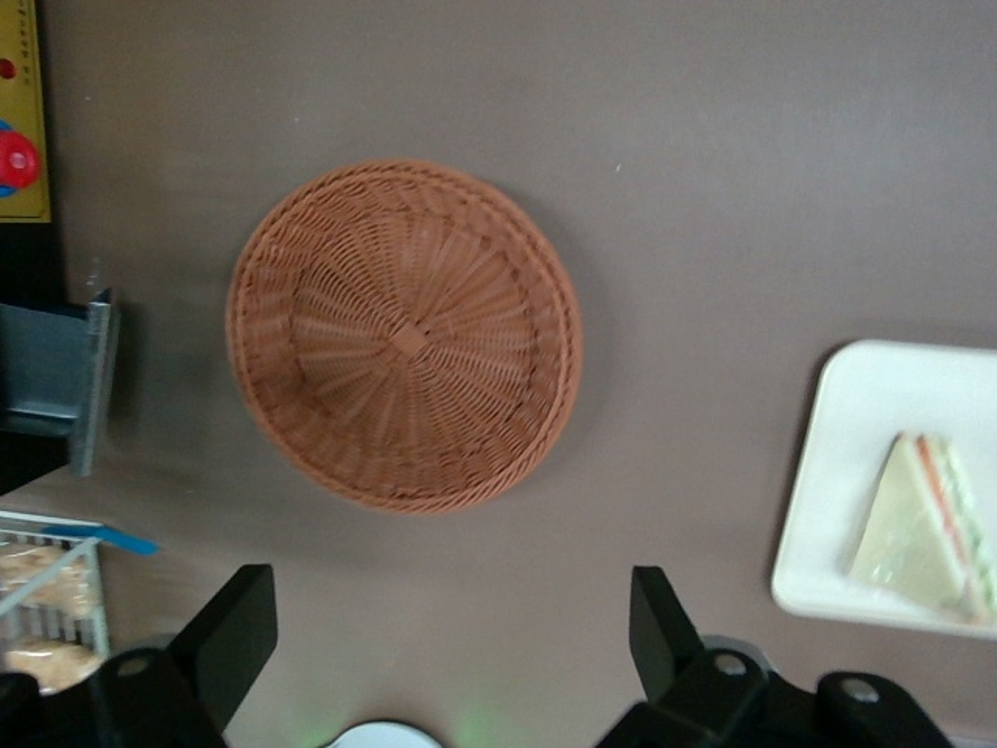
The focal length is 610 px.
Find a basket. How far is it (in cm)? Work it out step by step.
Position in the image: (407, 326)
Edge pixels: (228, 336), (580, 336)
Size in pixels = 580 - 228 = 352 px
Physical size ~ 28.9 cm
Depth = focal length * physical size / size in pixels = 610 * 28.9 / 352 = 50.1 cm
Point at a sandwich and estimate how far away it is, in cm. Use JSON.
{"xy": [923, 549], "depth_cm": 54.7}
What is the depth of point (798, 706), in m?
0.100
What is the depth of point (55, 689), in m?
0.663
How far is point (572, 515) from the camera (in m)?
0.576
